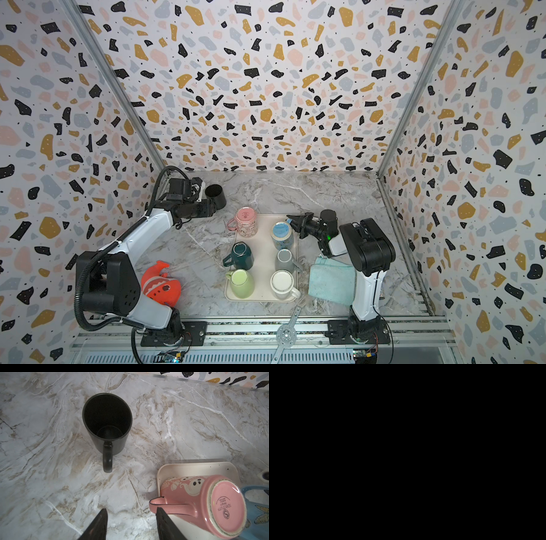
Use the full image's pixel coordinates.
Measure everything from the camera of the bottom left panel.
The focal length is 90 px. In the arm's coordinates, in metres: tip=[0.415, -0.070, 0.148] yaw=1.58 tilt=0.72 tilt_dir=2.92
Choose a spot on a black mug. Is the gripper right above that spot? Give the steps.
Black mug: at (106, 422)
Spot straight below the gripper: (120, 497)
Error right in the picture ≈ -0.038 m
Error up in the picture ≈ 0.166 m
Picture right, in the arm's axes = (cos(yaw), sin(yaw)) = (cos(1.58), sin(1.58)) = (-0.009, 1.000)
Picture up, in the arm's axes = (-sin(yaw), cos(yaw)) = (-1.000, -0.009)
Move = error right × picture right + error up × picture up = -0.038 × (-0.009, 1.000) + 0.166 × (-1.000, -0.009) = (-0.166, -0.039) m
Goal = tip + move = (0.415, -0.070) + (-0.166, -0.039) = (0.249, -0.109) m
Distance to move = √((-0.166)² + (-0.039)²) = 0.171 m
Lined up (within 0.02 m)? 0.171 ≥ 0.02, so no
